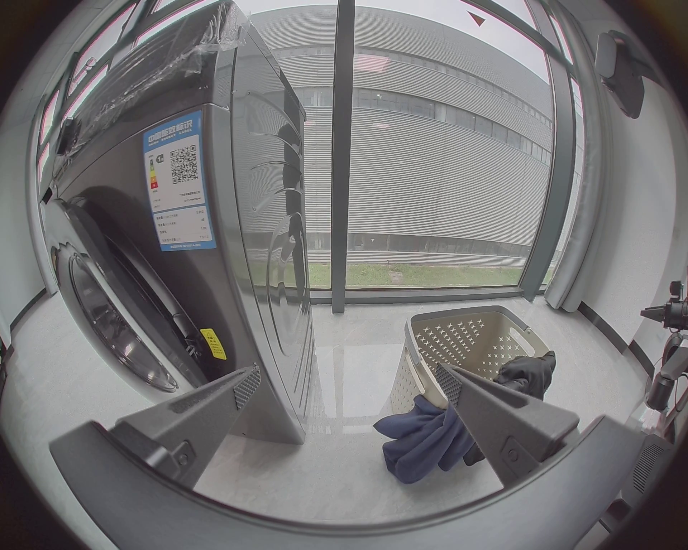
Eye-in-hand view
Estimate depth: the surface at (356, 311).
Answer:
1.018m
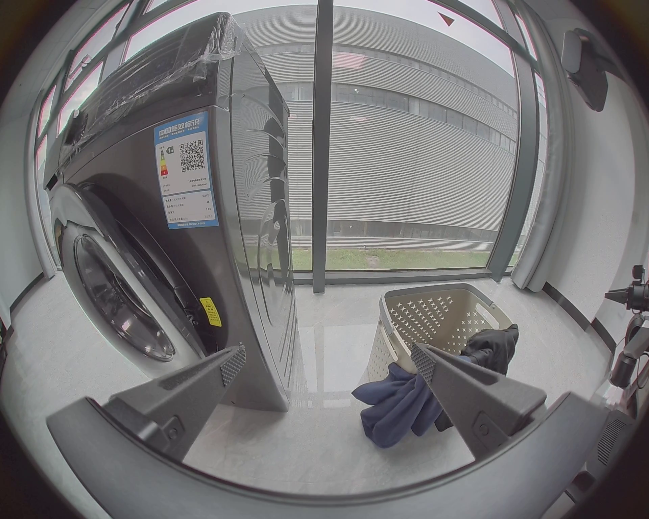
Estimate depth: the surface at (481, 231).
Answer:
1.068m
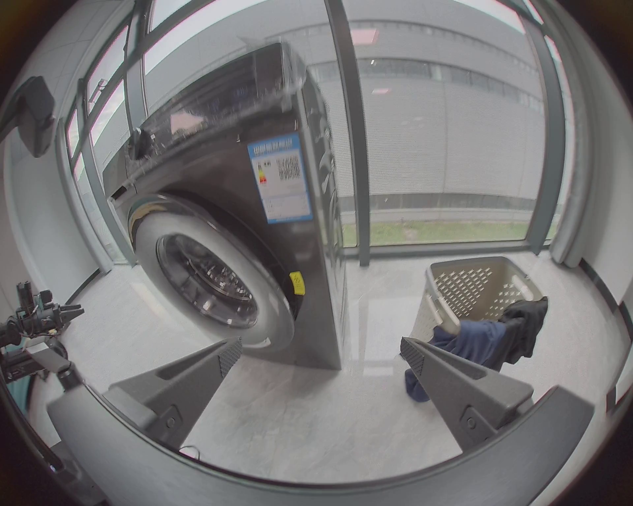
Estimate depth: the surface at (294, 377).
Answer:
0.566m
